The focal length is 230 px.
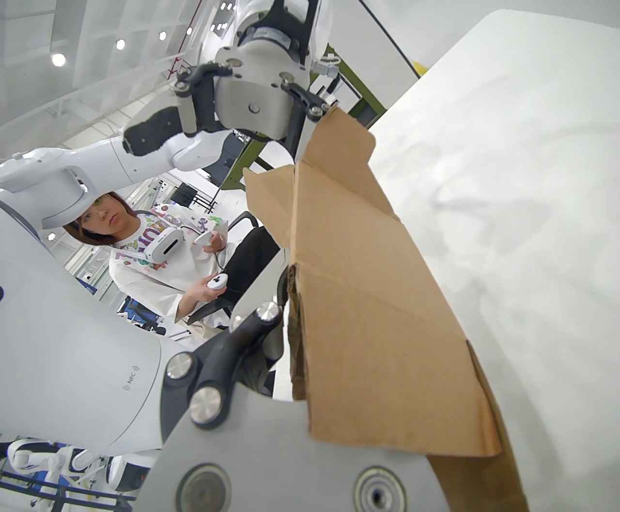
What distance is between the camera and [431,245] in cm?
27.1

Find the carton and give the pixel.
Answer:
[368, 301]

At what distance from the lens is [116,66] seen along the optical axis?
4.524 meters

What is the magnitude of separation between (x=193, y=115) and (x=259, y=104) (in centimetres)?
4.6

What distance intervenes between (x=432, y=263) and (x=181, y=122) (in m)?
0.273

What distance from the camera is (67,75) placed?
3.621 m

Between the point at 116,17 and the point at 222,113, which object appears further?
the point at 116,17

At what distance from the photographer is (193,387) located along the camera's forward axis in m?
0.066

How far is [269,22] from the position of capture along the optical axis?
18.0 centimetres

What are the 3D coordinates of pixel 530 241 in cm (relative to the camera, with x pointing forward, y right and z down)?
(19.1, 20.0, -0.2)

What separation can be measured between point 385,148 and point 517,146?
0.231 meters

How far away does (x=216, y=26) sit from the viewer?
5298mm

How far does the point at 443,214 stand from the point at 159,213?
37.69 inches

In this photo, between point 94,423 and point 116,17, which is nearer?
point 94,423

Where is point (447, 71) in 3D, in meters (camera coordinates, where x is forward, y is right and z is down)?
(0.378, 0.251, -0.299)

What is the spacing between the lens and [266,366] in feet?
0.257

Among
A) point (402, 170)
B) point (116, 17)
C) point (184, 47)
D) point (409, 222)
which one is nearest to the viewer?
point (409, 222)

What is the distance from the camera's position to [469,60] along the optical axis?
0.345m
